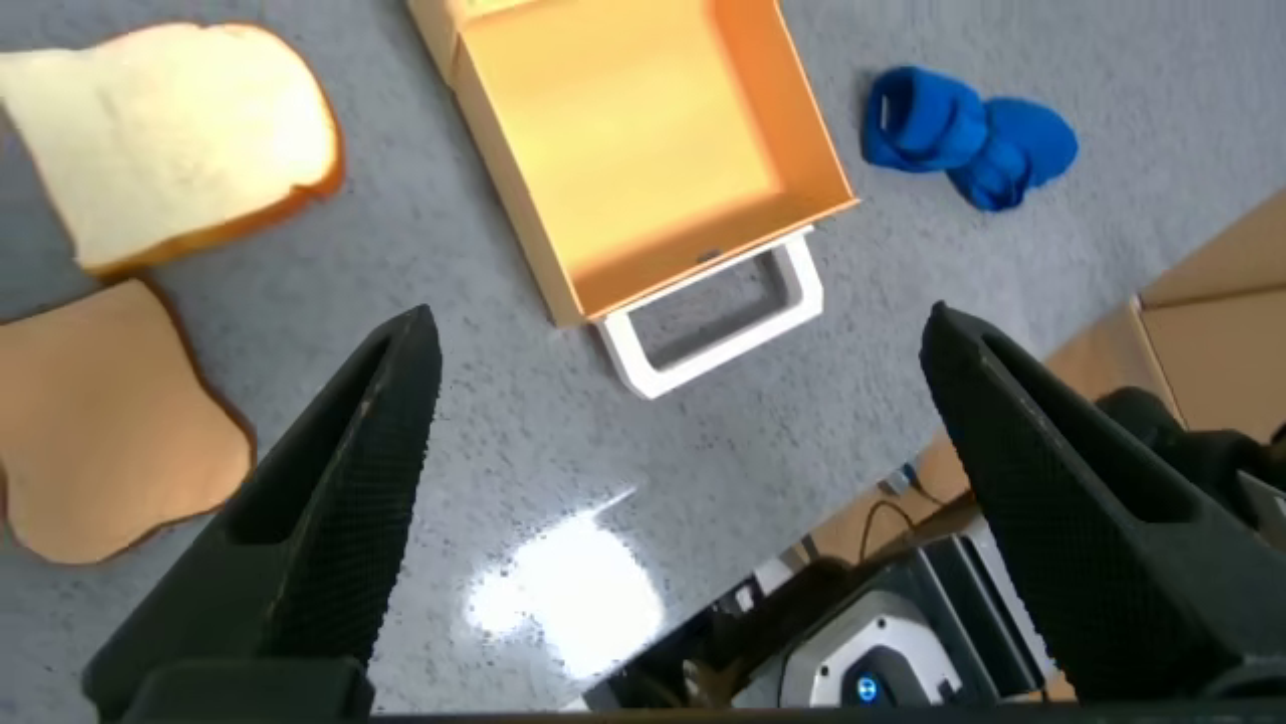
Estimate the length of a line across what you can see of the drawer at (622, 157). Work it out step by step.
True span ~ 20.1 cm
Opposite edges: (507, 211), (804, 74)
Span in the image = sqrt((804 - 507)**2 + (211 - 74)**2) = 327 px
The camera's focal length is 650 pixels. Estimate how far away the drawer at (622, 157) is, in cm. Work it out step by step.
Depth = focal length * true span / span in the image = 650 * 20.1 / 327 = 40.0 cm
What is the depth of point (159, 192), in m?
0.309
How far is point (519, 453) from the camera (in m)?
0.378
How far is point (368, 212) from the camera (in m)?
0.360
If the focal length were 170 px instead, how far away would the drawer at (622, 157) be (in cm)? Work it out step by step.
Depth = focal length * true span / span in the image = 170 * 20.1 / 327 = 10.4 cm
